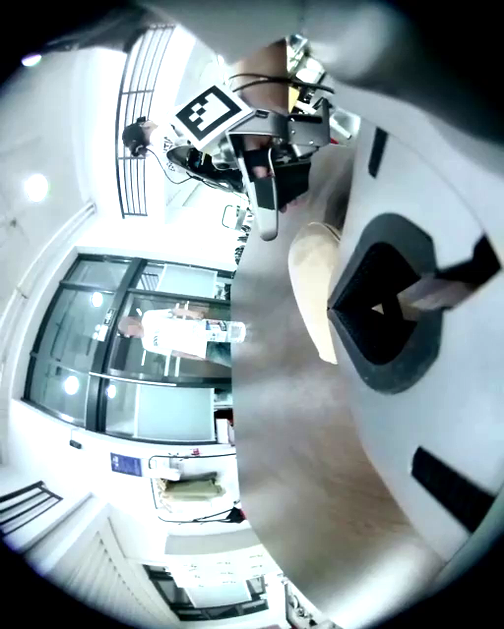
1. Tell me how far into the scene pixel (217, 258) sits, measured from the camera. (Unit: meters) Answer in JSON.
{"value_m": 3.18}
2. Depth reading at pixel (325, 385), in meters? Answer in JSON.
{"value_m": 0.18}
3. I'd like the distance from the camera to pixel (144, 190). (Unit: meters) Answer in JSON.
{"value_m": 2.50}
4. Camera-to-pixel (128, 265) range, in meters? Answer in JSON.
{"value_m": 2.75}
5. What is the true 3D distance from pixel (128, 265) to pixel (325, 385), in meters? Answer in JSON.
{"value_m": 4.10}
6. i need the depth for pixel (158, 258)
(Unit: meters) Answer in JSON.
{"value_m": 2.93}
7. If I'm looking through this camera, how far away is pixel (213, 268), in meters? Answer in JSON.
{"value_m": 3.40}
